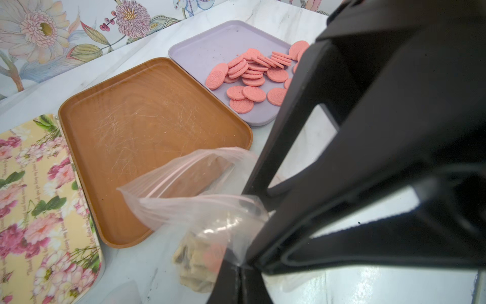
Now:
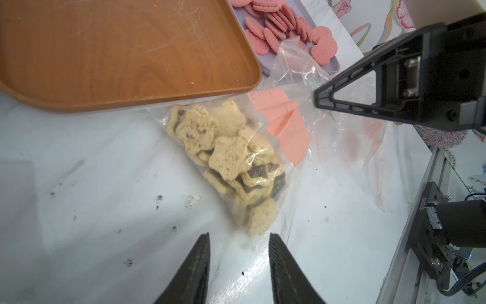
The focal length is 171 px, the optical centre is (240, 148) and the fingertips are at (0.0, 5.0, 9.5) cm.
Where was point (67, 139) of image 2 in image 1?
[146, 257]
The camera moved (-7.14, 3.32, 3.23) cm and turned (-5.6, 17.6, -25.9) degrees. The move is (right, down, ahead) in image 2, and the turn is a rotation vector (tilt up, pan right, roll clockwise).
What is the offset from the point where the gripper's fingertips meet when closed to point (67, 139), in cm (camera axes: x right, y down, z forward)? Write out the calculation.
Same point in image 1: (146, 257)
Lens distortion: small, but non-square pixels can throw off triangulation
Depth by eye ≈ 11.4 cm
Right of the camera = (x - centre x) × depth / focal length = (67 - 240) × 11.4 / 171 = -11.5 cm
Down from the camera = (y - centre y) × depth / focal length = (139 - 148) × 11.4 / 171 = -0.6 cm
From the fingertips = (right, down, depth) - fingertips = (-11.5, -0.6, 11.4) - (0.0, 5.0, 9.5) = (-11.5, -5.6, 1.9) cm
Between the fingers? no
